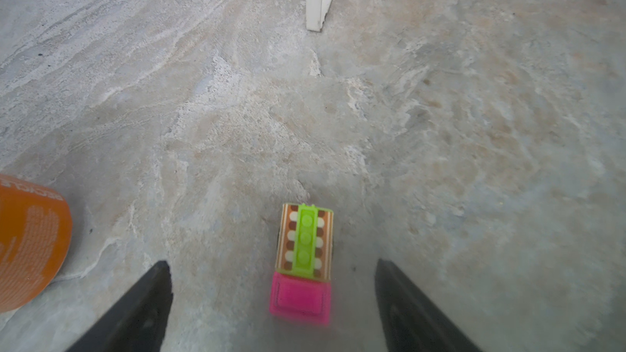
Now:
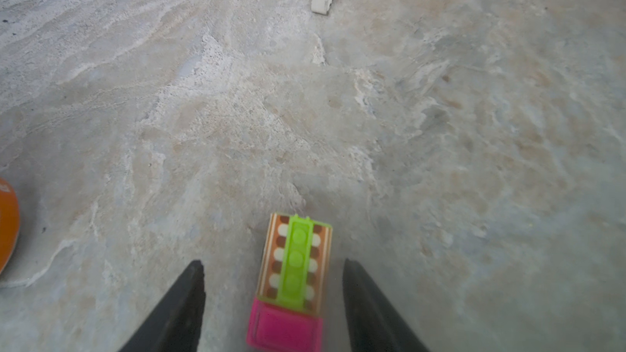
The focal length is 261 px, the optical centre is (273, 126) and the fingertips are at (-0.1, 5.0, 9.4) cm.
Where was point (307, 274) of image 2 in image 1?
[315, 249]
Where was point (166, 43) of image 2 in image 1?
[181, 66]
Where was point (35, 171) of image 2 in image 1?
[79, 183]
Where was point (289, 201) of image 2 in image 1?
[295, 195]
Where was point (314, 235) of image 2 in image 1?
[319, 218]
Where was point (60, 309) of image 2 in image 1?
[111, 294]
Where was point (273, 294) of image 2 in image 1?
[289, 266]
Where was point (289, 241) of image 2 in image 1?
[299, 224]
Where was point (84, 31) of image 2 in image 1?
[109, 60]
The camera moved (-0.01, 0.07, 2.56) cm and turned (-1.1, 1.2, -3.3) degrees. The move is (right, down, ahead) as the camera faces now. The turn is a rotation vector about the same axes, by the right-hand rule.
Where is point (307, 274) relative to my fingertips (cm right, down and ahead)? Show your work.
In image 1: (315, 249)
Lens distortion: small
Corrected for the turn = (315, 249) rotated by (1.1, -1.2, 3.3) degrees = (302, 245)
Shift in y = 245 - 274 = -29 px
Pixels from centre = 245 - 126 = 119 px
Depth = (focal length × move down - pixels from centre × move ahead) / shift = (261 × 0.07 - 119 × 2.56) / (-29) = (18.27 - 304.64) / (-29) = -286.37 / (-29) = 9.9 cm
Right of the camera ≈ 1.3 cm
Down from the camera ≈ 5.3 cm
From the fingertips = (right, down, depth) - fingertips = (1.3, 5.3, 9.9) - (-0.1, 5.0, 9.4) = (1.4, 0.3, 0.5) cm
Between the fingers? yes
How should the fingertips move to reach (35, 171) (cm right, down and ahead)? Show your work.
In image 1: (79, 183)
Lens distortion: small
Corrected for the turn = (79, 183) rotated by (1.1, -1.2, 3.3) degrees = (68, 167)
Shift in x = 68 - 35 = 33 px
Pixels from centre = 68 - 273 = -205 px
Depth = (focal length × move right - pixels from centre × move ahead) / shift = (261 × (-0.01) - (-205) × 2.56) / 33 = (-2.61 - (-524.8)) / 33 = 522.19 / 33 = 15.8 cm
Right of the camera = (x - centre x) × depth / focal length = (35 - 273) × 15.8 / 261 = -14.4 cm
Down from the camera = (y - centre y) × depth / focal length = (171 - 126) × 15.8 / 261 = 2.7 cm
From the fingertips = (right, down, depth) - fingertips = (-14.4, 2.7, 15.8) - (-0.1, 5.0, 9.4) = (-14.3, -2.3, 6.4) cm
Between the fingers? no
